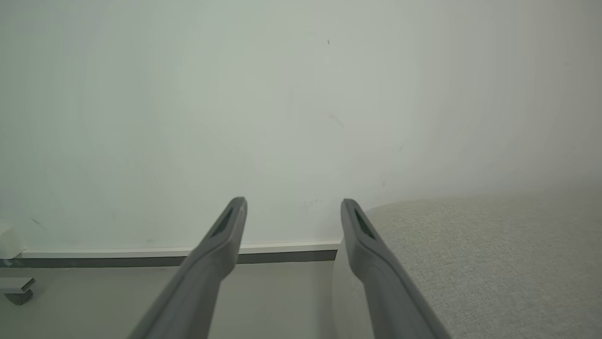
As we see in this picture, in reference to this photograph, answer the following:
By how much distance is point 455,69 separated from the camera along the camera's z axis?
1.774 feet

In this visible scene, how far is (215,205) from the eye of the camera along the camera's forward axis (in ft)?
2.161

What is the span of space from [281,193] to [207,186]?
198mm

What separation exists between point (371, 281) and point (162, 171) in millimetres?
665

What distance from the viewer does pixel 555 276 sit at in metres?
0.217

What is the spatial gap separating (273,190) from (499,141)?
587 millimetres

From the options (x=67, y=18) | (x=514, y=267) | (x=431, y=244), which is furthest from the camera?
(x=67, y=18)

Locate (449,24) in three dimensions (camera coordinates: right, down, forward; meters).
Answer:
(0.304, -0.296, 0.509)

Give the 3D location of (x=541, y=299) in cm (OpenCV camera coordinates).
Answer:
(21.8, 11.6, 19.9)

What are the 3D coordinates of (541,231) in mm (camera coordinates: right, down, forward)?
(286, 73, 273)

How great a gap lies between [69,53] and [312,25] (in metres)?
0.528

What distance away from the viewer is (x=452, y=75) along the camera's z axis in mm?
545

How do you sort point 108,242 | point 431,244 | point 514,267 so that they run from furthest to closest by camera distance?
point 108,242 → point 431,244 → point 514,267

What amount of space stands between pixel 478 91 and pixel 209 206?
72.3 cm

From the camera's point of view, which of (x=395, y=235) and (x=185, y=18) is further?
(x=185, y=18)

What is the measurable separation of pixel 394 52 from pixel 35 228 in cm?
110.6

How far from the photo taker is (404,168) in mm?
628

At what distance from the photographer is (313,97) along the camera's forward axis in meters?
0.561

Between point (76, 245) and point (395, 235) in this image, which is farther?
point (76, 245)

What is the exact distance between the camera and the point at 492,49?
0.526 meters

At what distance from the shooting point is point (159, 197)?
646 mm

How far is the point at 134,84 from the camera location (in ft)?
1.776
